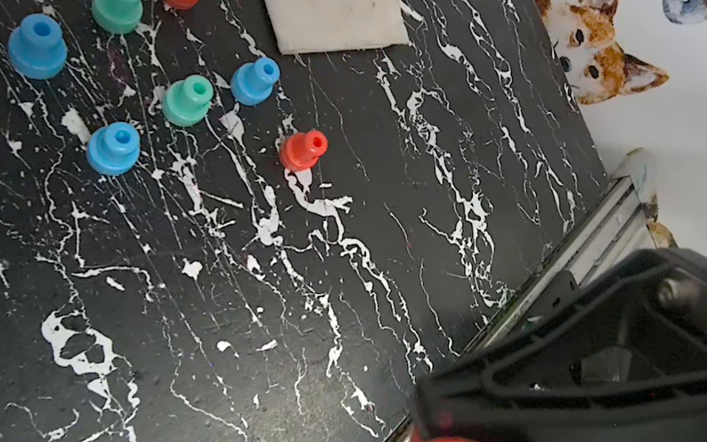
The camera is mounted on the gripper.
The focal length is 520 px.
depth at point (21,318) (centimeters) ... 32.1
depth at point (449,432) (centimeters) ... 9.1
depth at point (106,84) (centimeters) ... 35.7
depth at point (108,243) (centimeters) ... 34.6
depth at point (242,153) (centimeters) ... 39.3
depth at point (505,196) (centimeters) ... 52.4
